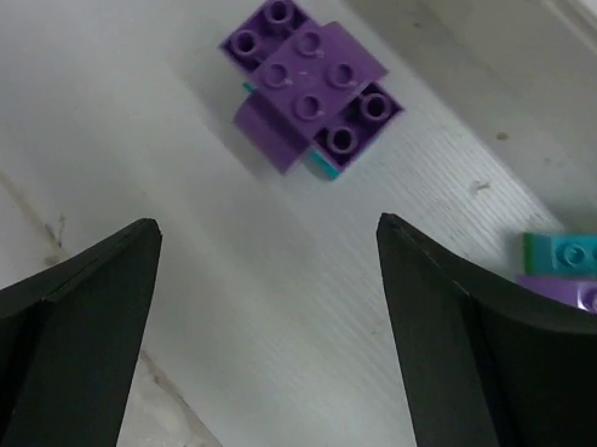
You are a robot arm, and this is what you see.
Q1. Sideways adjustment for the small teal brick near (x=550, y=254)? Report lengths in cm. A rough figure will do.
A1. right 12 cm

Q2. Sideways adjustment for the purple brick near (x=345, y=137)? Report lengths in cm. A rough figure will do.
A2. right 3 cm

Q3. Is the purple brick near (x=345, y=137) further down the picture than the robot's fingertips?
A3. no

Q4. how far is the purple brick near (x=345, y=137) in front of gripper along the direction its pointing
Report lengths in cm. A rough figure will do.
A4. 3 cm

